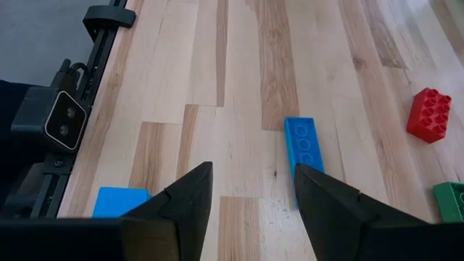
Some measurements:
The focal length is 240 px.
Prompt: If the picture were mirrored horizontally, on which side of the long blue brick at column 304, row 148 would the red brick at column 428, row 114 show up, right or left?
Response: left

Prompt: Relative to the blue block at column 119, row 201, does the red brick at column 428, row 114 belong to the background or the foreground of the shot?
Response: the background

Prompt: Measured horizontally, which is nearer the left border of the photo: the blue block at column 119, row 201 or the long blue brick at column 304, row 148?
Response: the blue block

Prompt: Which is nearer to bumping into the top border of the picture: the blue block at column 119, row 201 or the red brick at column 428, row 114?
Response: the red brick

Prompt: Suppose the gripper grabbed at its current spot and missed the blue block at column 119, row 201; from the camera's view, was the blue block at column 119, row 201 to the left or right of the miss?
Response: left

